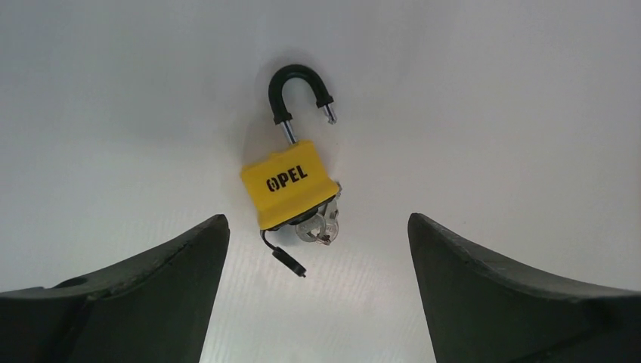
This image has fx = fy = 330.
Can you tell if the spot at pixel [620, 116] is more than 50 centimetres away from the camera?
no
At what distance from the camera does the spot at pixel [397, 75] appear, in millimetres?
The camera sees the spot at pixel [397, 75] at a depth of 200 millimetres.
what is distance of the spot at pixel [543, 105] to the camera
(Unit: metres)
From the lens, the spot at pixel [543, 105] is about 0.226 metres away.
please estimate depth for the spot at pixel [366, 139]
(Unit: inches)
In this image, the depth of the spot at pixel [366, 139] is roughly 8.1 inches.
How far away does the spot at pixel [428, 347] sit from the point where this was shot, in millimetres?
Looking through the camera, the spot at pixel [428, 347] is about 259 millimetres away.
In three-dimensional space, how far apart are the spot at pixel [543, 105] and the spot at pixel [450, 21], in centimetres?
distance from the spot at pixel [543, 105] to the spot at pixel [450, 21] is roughly 9.3 centimetres
